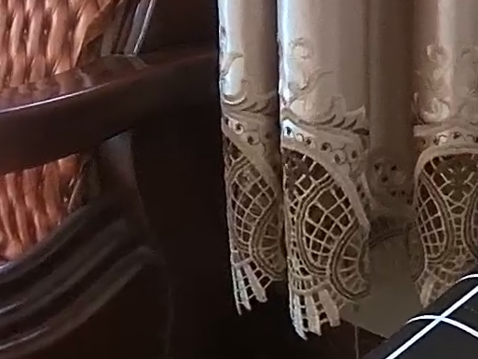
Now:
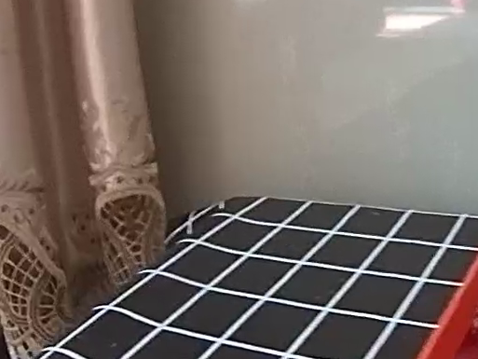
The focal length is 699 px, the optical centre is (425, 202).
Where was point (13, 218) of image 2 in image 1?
[334, 158]
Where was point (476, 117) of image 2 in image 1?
out of view
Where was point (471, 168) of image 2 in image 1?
out of view
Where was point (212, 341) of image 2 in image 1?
out of view
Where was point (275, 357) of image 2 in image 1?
out of view
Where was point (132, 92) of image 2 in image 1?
out of view
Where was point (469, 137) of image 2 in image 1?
out of view
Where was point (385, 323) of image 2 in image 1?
out of view
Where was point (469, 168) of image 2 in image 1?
out of view
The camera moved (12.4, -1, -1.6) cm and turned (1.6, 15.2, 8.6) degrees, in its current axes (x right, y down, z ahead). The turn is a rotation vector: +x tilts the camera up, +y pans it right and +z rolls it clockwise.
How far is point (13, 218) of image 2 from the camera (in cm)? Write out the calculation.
Same point in image 1: (334, 158)
Lens distortion: too large to triangulate
Depth ≈ 46.9 cm
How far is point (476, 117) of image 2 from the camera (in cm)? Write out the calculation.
Same point in image 1: out of view, so can't triangulate
Depth ≈ 50.6 cm
